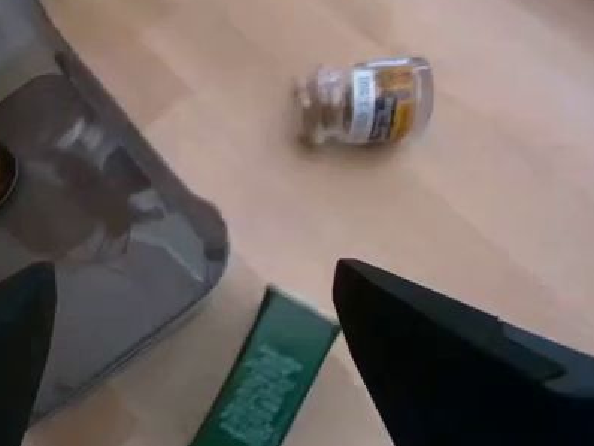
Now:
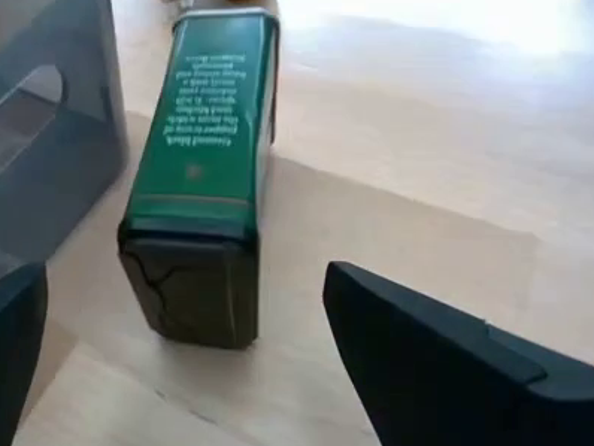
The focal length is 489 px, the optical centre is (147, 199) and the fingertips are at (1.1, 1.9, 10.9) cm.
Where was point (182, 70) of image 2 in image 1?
[254, 358]
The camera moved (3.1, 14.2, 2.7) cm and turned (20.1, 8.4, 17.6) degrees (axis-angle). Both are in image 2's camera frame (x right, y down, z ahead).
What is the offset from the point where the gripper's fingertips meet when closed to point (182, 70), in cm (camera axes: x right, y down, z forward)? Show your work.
Match in image 1: (254, 358)
Lens distortion: small
Corrected for the turn = (254, 358) rotated by (-20.1, -8.4, -17.6) degrees = (272, 531)
Shift in y = 531 - 70 = 461 px
Pixels from centre = 531 - 199 = 332 px
Depth = (focal length · move down - pixels from centre · move ahead) / shift = (489 · 14.2 - 332 · 2.7) / 461 = (6943.8 - 896.4) / 461 = 6047.4 / 461 = 13.1 cm
Right of the camera = (x - centre x) · depth / focal length = (182 - 147) · 13.1 / 489 = 0.9 cm
Down from the camera = (y - centre y) · depth / focal length = (70 - 199) · 13.1 / 489 = -3.5 cm
From the fingertips = (right, down, depth) - fingertips = (0.9, -3.5, 13.1) - (1.1, 1.9, 10.9) = (-0.2, -5.4, 2.2) cm
Between the fingers? no
